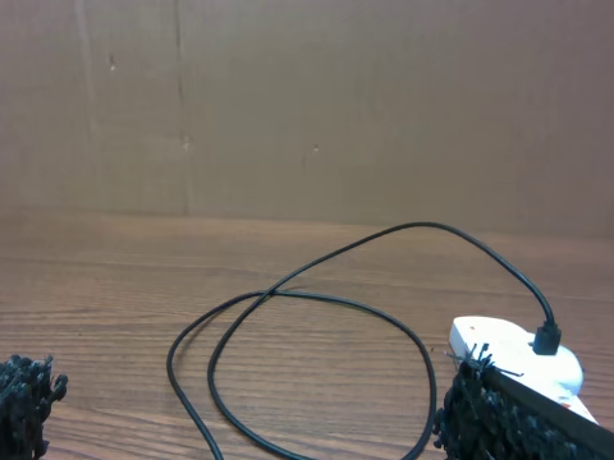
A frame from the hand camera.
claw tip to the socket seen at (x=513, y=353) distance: 273 millimeters
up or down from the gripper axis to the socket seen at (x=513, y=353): down
